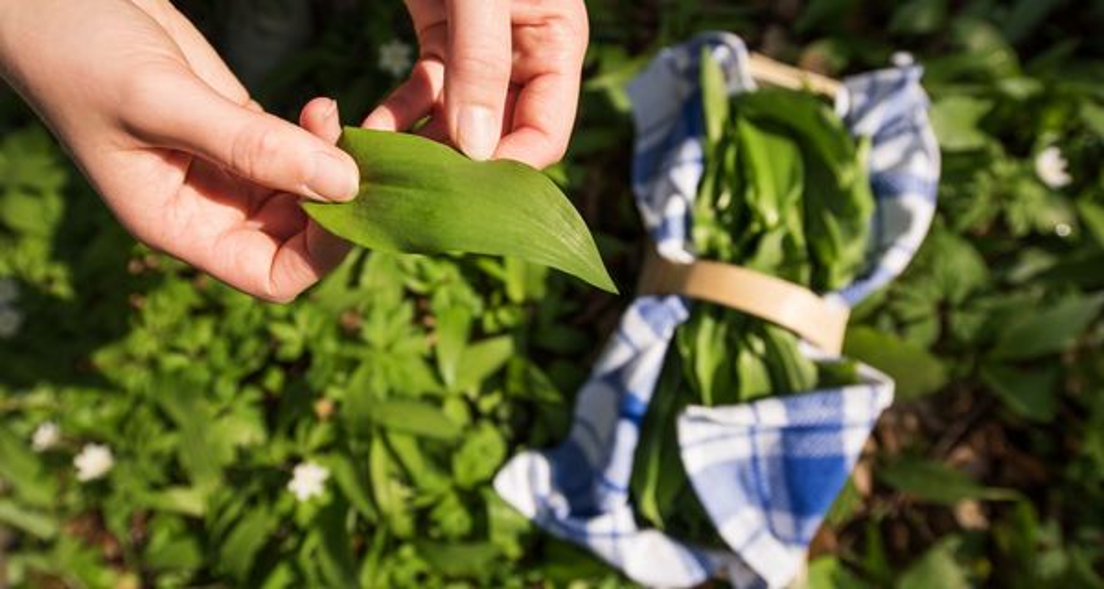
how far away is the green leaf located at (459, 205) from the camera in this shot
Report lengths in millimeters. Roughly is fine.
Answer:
348 mm
